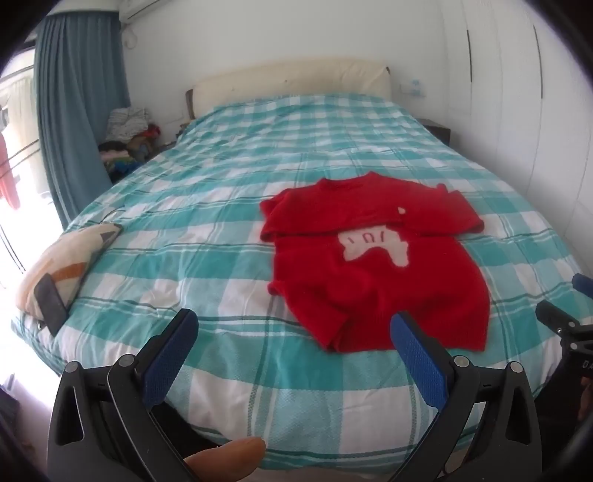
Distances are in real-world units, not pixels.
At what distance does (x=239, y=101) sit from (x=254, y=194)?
52.77 inches

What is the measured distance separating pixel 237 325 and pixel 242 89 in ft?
5.640

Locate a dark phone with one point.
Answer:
(50, 300)

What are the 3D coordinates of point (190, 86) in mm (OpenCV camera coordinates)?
(-904, -1403, 1496)

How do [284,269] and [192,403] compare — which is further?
[284,269]

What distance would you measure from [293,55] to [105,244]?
180.6 centimetres

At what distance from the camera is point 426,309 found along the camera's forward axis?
0.233m

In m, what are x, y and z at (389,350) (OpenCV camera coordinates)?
(0.109, 0.119, 0.225)

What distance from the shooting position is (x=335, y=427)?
16.2 cm

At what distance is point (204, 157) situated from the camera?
0.787 metres

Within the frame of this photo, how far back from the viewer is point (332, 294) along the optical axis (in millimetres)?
276

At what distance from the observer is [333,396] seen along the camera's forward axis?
188 millimetres

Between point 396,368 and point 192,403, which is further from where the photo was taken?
point 396,368

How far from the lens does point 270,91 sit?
1.381 metres

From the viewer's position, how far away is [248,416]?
169mm

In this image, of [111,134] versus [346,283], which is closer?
[346,283]

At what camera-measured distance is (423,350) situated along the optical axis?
0.251 ft

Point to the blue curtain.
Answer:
(74, 111)

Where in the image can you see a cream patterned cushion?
(63, 267)

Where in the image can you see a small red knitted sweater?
(374, 274)

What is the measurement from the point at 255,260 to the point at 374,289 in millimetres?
178
